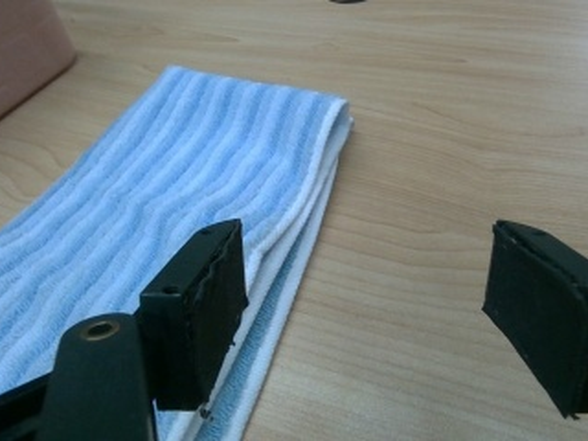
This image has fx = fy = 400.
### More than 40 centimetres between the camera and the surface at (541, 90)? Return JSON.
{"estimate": false}

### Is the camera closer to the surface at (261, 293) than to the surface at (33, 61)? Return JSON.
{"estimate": true}

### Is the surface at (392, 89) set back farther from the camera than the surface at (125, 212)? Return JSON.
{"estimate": true}

